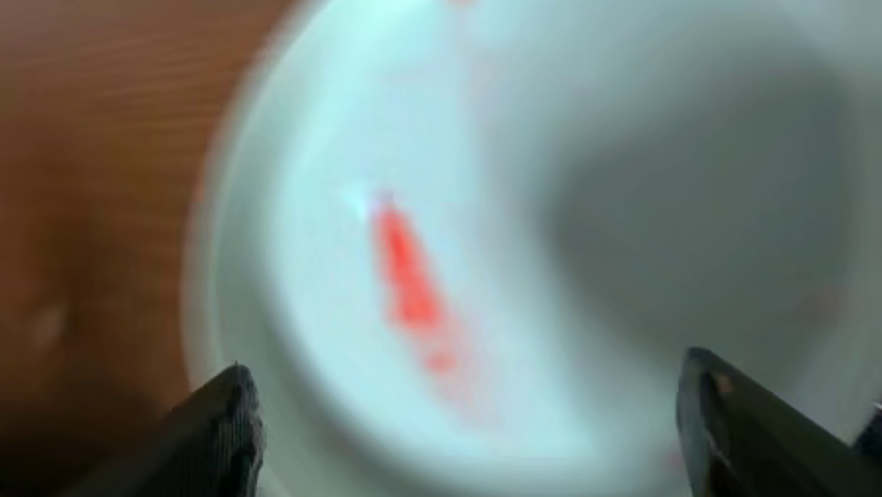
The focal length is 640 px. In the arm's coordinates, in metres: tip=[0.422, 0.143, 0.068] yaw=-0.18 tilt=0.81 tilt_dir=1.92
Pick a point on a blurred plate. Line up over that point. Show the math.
Blurred plate: pixel (617, 161)
Where the gripper would land: (588, 384)
Offset right in the image ≈ 0.010 m
Offset up in the image ≈ 0.055 m
Image right, in the arm's axes = (cos(yaw), sin(yaw)) = (cos(-0.18), sin(-0.18)) = (0.984, -0.179)
Image up, in the arm's axes = (-sin(yaw), cos(yaw)) = (0.179, 0.984)
Move = offset right · image right + offset up · image up = 0.010 · (0.984, -0.179) + 0.055 · (0.179, 0.984) = (0.020, 0.052) m
New position = tip + move = (0.422, 0.143) + (0.020, 0.052) = (0.442, 0.195) m
Length of the move = √(0.020² + 0.052²) = 0.056 m
Lined up before the move (within 0.02 m)? 0.056 ≥ 0.02, so no
